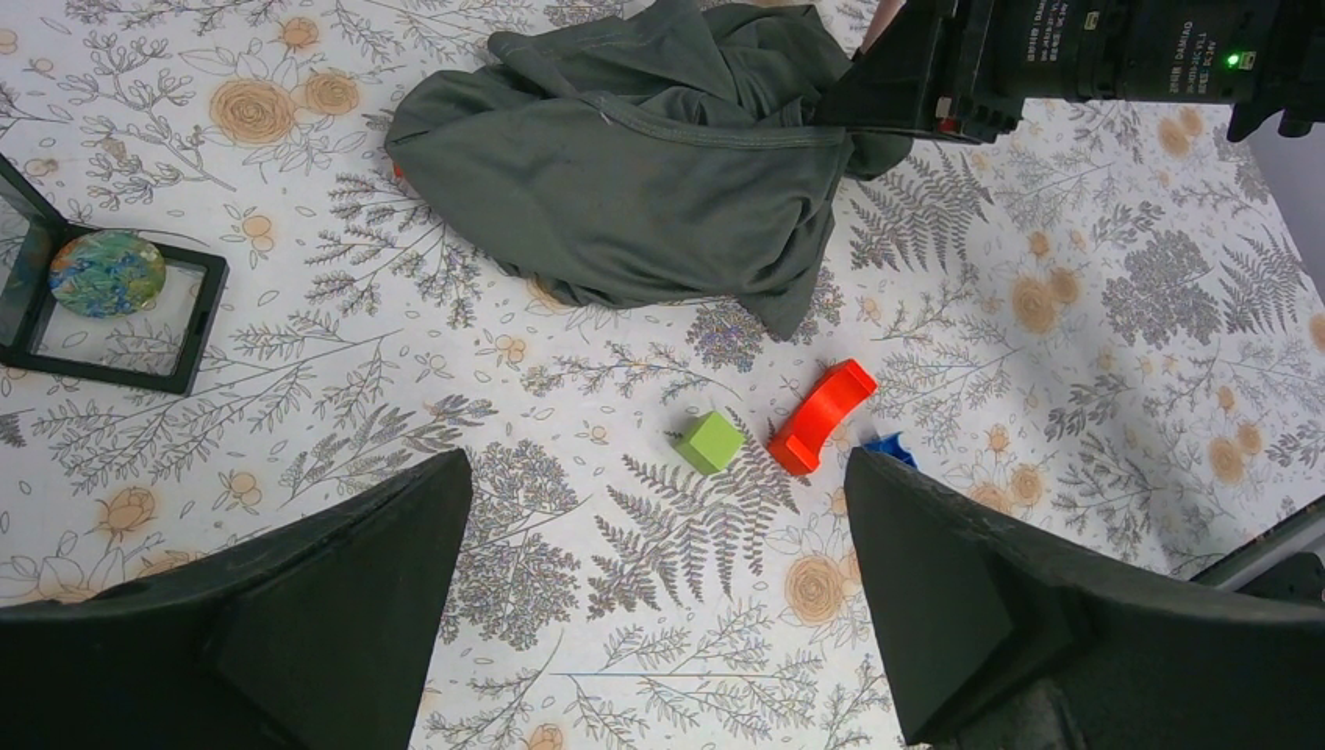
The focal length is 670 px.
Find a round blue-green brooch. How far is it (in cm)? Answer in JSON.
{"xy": [107, 272], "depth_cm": 30.1}
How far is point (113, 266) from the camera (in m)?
0.302
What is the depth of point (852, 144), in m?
0.419
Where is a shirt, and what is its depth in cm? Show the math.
Location: (624, 174)
Edges: (398, 105), (841, 179)
Size in pixels = √((841 - 398)² + (179 - 105)²) = 449 px
Real size ≈ 25.5 cm
Distance = focal length × real size / size in pixels = 670 × 25.5 / 449 = 38.1 cm
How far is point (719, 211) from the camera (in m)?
0.384
